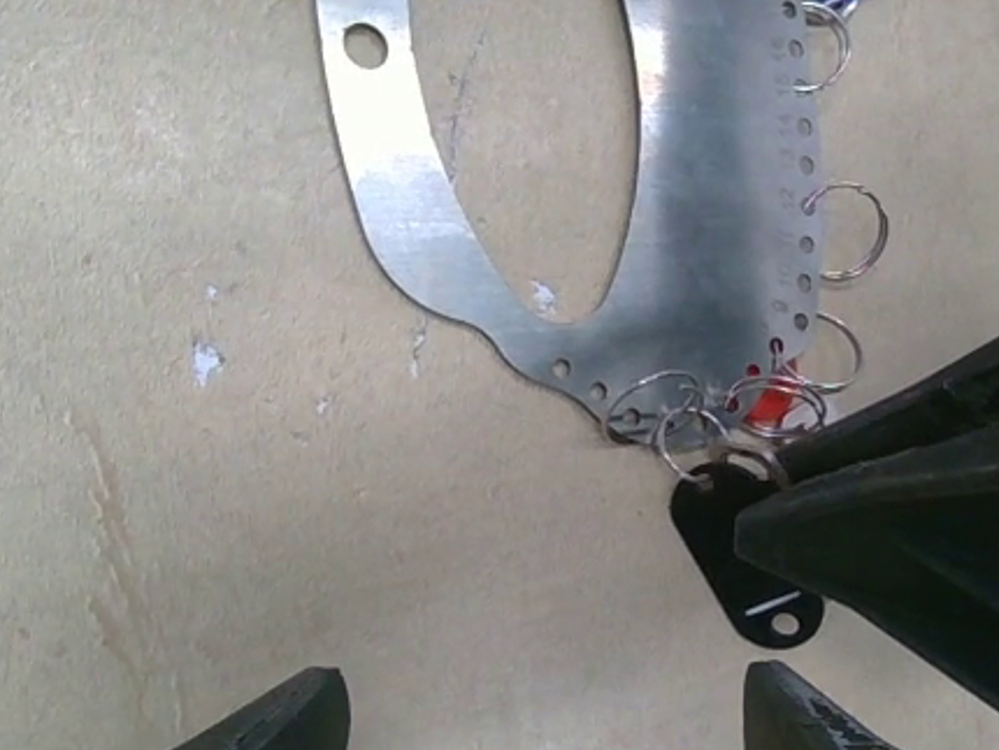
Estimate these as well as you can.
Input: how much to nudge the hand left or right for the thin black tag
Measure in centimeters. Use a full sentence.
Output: To be in line with the thin black tag, the fingertips should slide 4.8cm to the right.
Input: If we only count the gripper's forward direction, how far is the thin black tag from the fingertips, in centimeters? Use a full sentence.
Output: Only counting the approach direction, the thin black tag is forward of the fingertip plane by 6.0cm.
